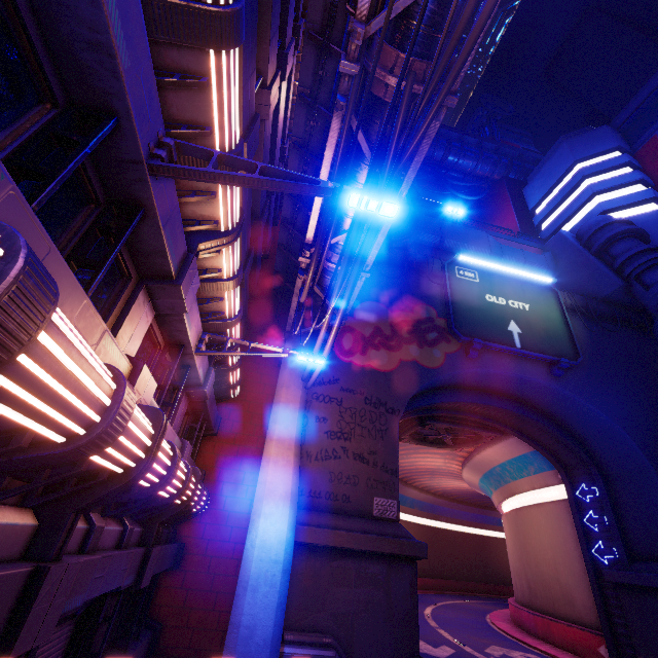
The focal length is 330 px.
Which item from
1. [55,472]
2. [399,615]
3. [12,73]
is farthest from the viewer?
[399,615]

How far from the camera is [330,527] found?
37.0 ft

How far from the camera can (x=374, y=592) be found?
10625mm

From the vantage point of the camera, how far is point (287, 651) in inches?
320

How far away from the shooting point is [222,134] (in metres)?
5.25

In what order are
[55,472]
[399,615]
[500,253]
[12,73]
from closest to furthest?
1. [12,73]
2. [55,472]
3. [399,615]
4. [500,253]

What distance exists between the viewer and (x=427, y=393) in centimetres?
1839

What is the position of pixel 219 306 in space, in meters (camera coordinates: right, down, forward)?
(-3.03, -0.61, 9.09)

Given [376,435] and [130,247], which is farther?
[376,435]

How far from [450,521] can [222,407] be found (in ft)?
167

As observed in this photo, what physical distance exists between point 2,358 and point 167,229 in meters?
3.65

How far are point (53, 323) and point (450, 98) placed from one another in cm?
710

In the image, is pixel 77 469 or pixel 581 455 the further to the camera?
pixel 581 455

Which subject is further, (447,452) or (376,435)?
(447,452)

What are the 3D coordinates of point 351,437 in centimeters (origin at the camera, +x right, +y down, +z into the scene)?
(91, 446, 1352)

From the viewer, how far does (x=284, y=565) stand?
7645mm

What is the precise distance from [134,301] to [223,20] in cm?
404

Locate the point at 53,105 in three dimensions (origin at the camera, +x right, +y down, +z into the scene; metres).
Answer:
(-2.66, -2.16, 3.18)

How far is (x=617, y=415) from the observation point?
17.3 m

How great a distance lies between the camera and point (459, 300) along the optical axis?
59.6 feet

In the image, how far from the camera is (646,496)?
1609 centimetres

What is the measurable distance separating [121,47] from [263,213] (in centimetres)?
1151

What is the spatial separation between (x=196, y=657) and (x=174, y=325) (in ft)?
37.7
